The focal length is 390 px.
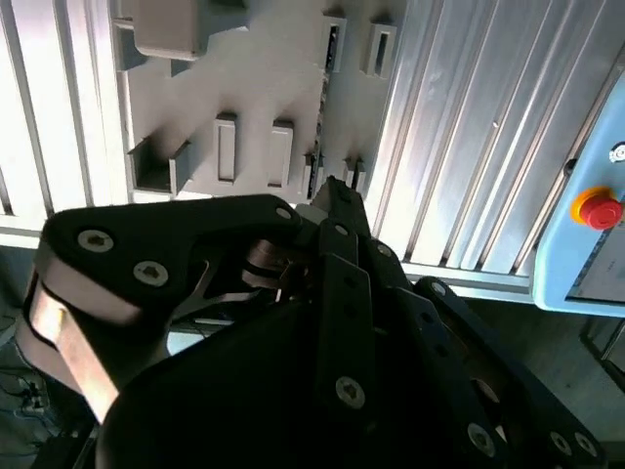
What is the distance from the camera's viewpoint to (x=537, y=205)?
1.219 feet

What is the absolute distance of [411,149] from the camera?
1.125 ft

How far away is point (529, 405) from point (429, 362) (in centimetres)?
3.0

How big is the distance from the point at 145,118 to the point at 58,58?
0.254ft

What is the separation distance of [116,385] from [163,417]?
0.014m

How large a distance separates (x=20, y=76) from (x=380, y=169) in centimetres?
30.9

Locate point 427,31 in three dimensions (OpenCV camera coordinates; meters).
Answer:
(0.089, -0.153, 0.294)

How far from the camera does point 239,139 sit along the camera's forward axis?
0.330 meters

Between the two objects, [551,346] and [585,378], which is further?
[585,378]

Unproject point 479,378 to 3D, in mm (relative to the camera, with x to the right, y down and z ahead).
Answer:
(46, 40, 105)

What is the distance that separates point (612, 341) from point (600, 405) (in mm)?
434

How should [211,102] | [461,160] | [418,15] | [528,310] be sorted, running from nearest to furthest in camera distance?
[418,15]
[211,102]
[461,160]
[528,310]

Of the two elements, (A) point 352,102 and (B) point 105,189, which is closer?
(A) point 352,102

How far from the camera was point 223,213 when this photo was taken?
4.05 inches

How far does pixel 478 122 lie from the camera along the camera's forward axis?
33.0 centimetres

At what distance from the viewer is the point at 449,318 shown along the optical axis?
11.6cm

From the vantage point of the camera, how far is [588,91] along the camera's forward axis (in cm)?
31.7

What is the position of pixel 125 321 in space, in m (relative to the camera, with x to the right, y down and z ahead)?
(-0.034, 0.017, 0.071)

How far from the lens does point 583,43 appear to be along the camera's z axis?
0.299m

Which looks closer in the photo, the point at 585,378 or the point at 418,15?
the point at 418,15

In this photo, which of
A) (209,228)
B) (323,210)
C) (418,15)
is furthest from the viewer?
(418,15)

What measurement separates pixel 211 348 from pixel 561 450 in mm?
76

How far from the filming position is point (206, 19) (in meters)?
0.171
